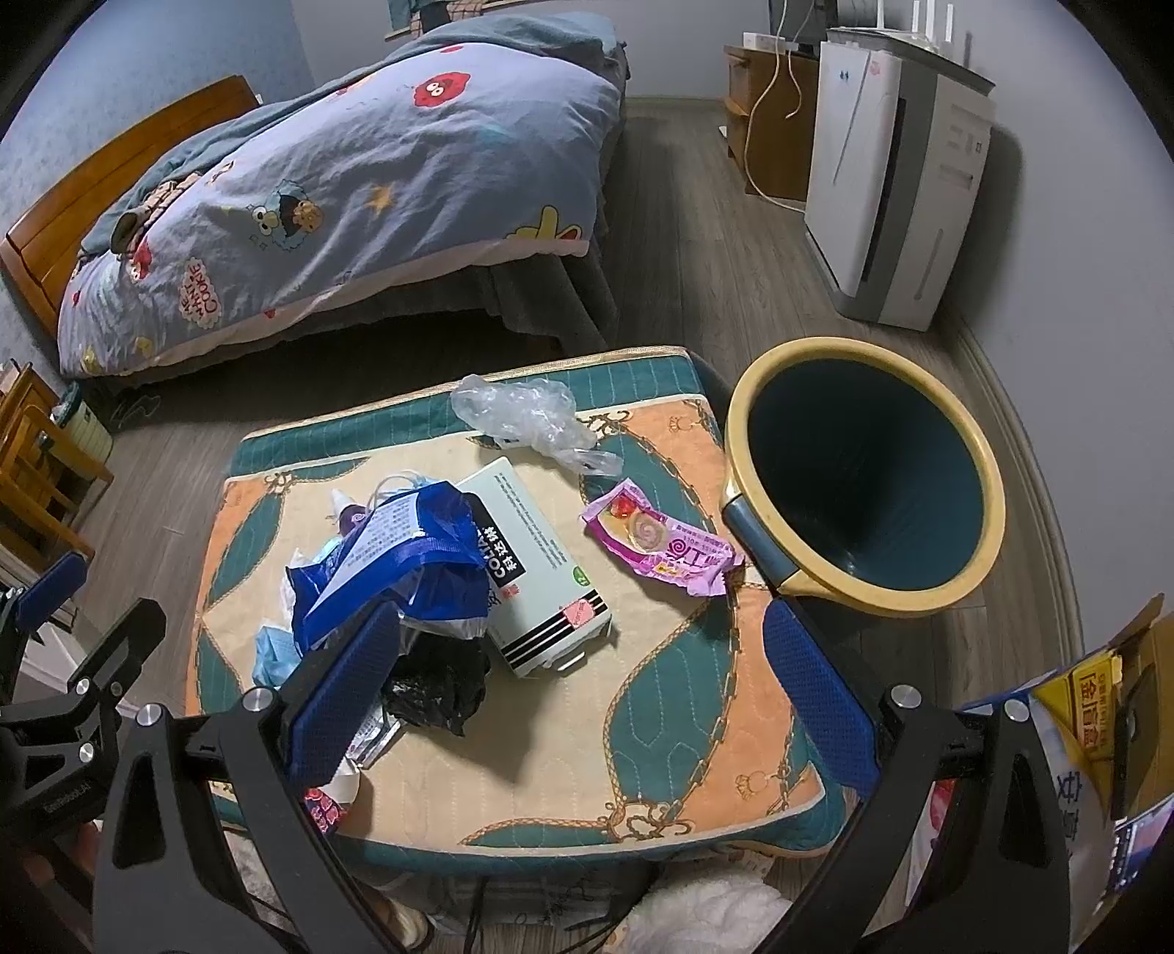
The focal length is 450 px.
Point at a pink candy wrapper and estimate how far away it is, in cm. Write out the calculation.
Pixel: (662, 548)
Opposite edges: (640, 574), (674, 520)
Size in pixels = sqrt((674 - 640)^2 + (574 - 520)^2) = 64 px
True size: about 4.3 cm
Distance from the camera = focal length * true size / size in pixels = 450 * 4.3 / 64 = 30.2 cm
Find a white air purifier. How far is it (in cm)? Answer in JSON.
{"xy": [870, 157], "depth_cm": 50.0}
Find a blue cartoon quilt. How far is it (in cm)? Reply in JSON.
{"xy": [462, 153], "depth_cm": 39.2}
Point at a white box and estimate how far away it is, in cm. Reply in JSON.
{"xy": [544, 604], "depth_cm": 27.0}
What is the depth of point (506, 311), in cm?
59.0
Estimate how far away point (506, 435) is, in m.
0.348
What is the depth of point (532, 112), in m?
0.362
